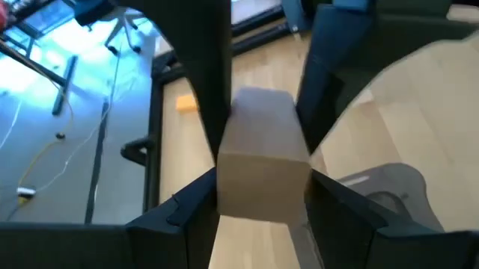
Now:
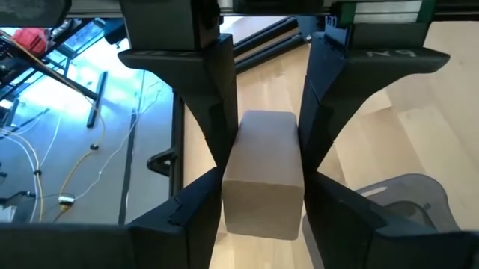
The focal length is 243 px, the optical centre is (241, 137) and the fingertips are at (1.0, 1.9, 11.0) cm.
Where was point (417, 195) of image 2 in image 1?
[396, 185]
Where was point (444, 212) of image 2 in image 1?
[422, 202]
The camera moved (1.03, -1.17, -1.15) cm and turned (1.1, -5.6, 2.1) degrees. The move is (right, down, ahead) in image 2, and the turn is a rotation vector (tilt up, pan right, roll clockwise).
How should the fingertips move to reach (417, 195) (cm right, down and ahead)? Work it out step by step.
In image 1: (396, 185)
Lens distortion: small
With the camera's turn undone = (396, 185) rotated by (-1.1, 5.6, -2.1) degrees = (434, 187)
Shift in x = 434 - 417 = 17 px
Pixels from centre = 434 - 241 = 193 px
Depth = (focal length * move right - pixels from centre * move ahead) / shift = (243 * 1.03 - 193 * (-1.15)) / 17 = (250.29 - (-221.95)) / 17 = 472.24 / 17 = 27.8 cm
Right of the camera ~ 20.4 cm
Down from the camera ~ 6.8 cm
Offset = (right, down, depth) - fingertips = (20.4, 6.8, 27.8) - (1.0, 1.9, 11.0) = (19.4, 4.9, 16.8) cm
Would the fingertips close on that exact spot? no
